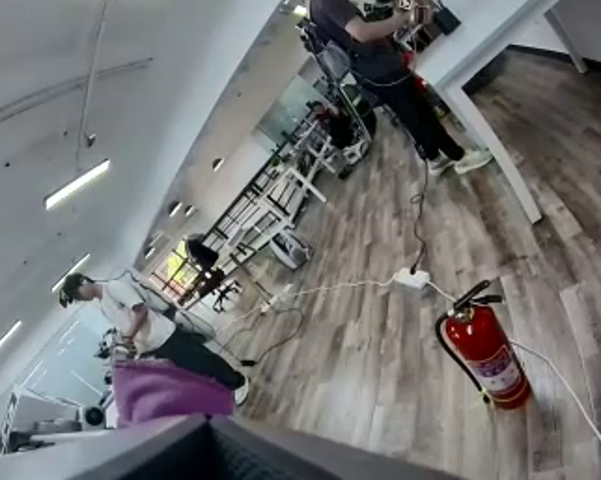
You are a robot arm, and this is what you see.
Prompt: depth from camera for the spot at pixel (370, 157)
Response: Maybe 4.13 metres.

Prompt: Tell me how far into the scene the spot at pixel (170, 83) sits, measured from the camera.
Response: 3.92 metres, roughly.

Prompt: Could you estimate how far the spot at pixel (437, 310) is from the camera?
Response: The depth is 1.30 metres.

Prompt: please estimate depth for the spot at pixel (336, 355)
Response: Looks like 1.58 metres.

Prompt: If you measured straight from the spot at pixel (336, 355) to the spot at pixel (178, 139) with a ruler, what would you get?
Response: Straight line: 4.48 metres.

